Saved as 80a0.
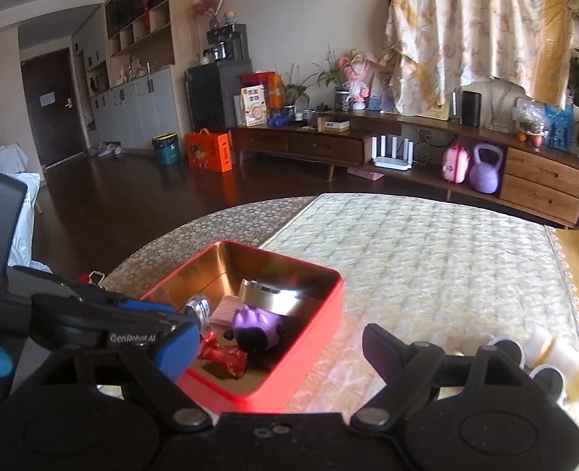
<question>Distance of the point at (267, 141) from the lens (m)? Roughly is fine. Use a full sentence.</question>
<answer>In this image, the depth of the point at (267, 141) is roughly 2.2 m.</answer>
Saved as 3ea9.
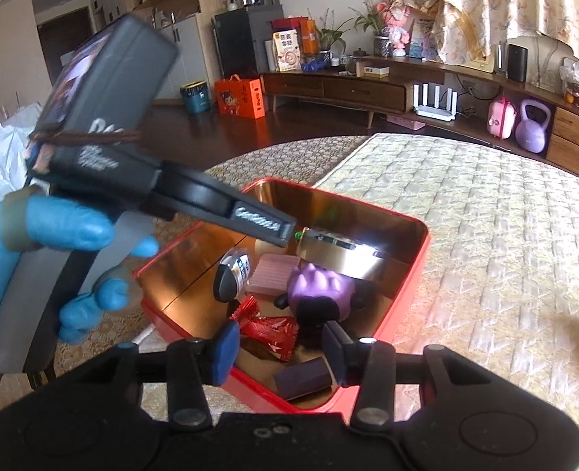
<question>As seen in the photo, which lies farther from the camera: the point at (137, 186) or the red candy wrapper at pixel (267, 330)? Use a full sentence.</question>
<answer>Depth comparison of the point at (137, 186) and the red candy wrapper at pixel (267, 330): the farther is the red candy wrapper at pixel (267, 330).</answer>
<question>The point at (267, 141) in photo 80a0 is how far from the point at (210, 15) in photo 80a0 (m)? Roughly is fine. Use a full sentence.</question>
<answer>The distance of the point at (210, 15) in photo 80a0 from the point at (267, 141) in photo 80a0 is about 1.4 m.</answer>
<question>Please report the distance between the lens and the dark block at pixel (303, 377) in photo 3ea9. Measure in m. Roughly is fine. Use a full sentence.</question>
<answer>Judging by eye, the dark block at pixel (303, 377) in photo 3ea9 is 0.2 m from the camera.</answer>
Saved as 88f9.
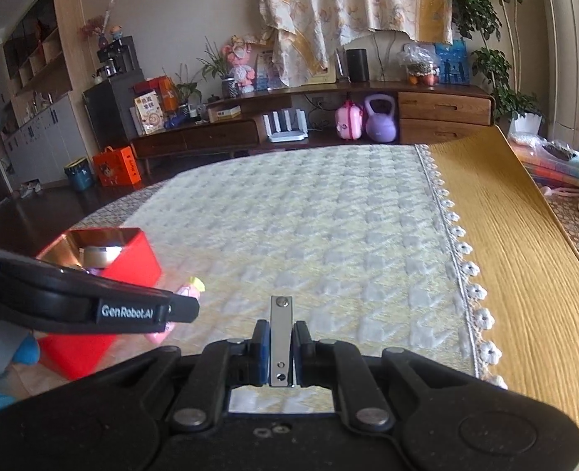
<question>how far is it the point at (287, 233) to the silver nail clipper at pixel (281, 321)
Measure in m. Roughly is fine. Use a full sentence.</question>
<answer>The straight-line distance between the point at (287, 233) and the silver nail clipper at pixel (281, 321) is 0.3 m.</answer>
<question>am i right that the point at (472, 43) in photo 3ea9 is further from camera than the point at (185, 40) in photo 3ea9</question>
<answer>no</answer>
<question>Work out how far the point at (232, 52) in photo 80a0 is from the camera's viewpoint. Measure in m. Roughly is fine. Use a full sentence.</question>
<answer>From where the picture was taken, the point at (232, 52) in photo 80a0 is about 2.3 m away.</answer>
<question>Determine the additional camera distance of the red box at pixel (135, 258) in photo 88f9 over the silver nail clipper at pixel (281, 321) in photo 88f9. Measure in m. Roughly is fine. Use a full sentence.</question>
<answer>The difference in camera distance, the red box at pixel (135, 258) in photo 88f9 minus the silver nail clipper at pixel (281, 321) in photo 88f9, is 0.2 m.</answer>
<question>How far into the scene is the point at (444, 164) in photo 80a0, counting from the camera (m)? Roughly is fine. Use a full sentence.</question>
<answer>The point at (444, 164) in photo 80a0 sits 1.5 m from the camera.</answer>
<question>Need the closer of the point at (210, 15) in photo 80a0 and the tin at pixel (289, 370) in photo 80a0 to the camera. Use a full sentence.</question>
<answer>The point at (210, 15) in photo 80a0 and the tin at pixel (289, 370) in photo 80a0 differ in depth, and the closer of them is the tin at pixel (289, 370) in photo 80a0.</answer>
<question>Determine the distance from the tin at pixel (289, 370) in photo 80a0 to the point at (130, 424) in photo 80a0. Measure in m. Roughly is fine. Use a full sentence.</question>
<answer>The Euclidean distance from the tin at pixel (289, 370) in photo 80a0 to the point at (130, 424) in photo 80a0 measures 0.2 m.</answer>
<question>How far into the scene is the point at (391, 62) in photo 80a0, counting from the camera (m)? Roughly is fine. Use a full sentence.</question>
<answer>The point at (391, 62) in photo 80a0 is at a depth of 1.6 m.</answer>
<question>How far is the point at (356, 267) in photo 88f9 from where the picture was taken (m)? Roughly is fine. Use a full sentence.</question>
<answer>The point at (356, 267) in photo 88f9 is at a depth of 0.3 m.</answer>
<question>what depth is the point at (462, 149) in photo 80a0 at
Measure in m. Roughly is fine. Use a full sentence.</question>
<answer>The distance between the lens and the point at (462, 149) in photo 80a0 is 1.5 m.</answer>
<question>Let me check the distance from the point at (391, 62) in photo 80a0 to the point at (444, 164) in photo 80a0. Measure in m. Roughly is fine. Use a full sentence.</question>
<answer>The Euclidean distance from the point at (391, 62) in photo 80a0 to the point at (444, 164) in photo 80a0 measures 0.7 m.</answer>
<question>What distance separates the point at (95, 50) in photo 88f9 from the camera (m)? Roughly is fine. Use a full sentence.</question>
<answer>Relative to the camera, the point at (95, 50) in photo 88f9 sits at a depth of 2.1 m.</answer>
